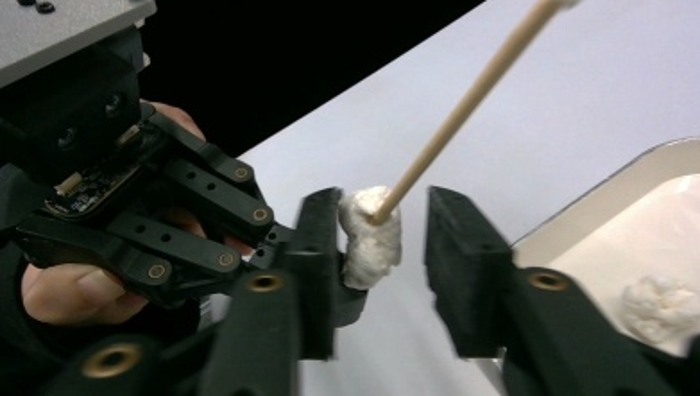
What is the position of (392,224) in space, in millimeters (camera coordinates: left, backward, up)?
(-11, -99, -7)

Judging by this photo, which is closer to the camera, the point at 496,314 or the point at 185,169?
the point at 496,314

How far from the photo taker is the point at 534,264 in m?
0.18

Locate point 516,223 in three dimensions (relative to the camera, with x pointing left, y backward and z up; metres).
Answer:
(-0.092, -0.214, -0.014)

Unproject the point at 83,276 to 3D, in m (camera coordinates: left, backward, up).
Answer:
(0.095, -0.137, -0.028)

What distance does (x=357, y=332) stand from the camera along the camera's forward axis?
20.8 centimetres

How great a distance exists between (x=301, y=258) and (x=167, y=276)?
7.9 centimetres

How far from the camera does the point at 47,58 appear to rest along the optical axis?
99 millimetres

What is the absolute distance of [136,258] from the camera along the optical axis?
131 millimetres

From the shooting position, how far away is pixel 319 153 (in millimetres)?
380

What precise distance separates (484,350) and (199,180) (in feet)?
0.38

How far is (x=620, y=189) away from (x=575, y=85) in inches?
4.99

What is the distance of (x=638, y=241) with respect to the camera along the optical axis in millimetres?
174

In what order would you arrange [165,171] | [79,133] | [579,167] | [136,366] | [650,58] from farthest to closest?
[650,58], [579,167], [165,171], [79,133], [136,366]

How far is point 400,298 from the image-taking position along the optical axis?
0.698ft

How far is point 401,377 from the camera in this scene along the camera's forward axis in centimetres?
17.9

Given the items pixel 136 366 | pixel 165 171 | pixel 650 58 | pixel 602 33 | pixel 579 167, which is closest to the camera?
pixel 136 366

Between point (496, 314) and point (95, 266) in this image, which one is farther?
point (95, 266)

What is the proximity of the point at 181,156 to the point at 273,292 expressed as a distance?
112 millimetres

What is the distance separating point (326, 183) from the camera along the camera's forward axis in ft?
1.10

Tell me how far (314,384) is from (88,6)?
182mm

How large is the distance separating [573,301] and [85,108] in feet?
0.44

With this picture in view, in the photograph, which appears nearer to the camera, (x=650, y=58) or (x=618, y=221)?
(x=618, y=221)
